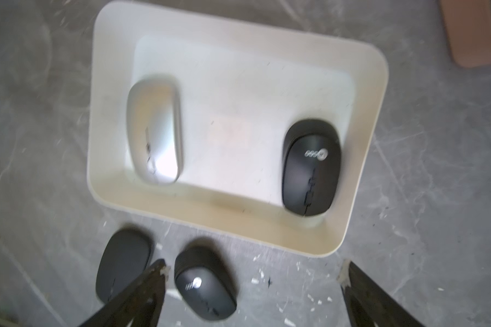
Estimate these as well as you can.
- How far off are the gripper fingertips from the silver mouse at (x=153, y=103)?
- 19.1 cm
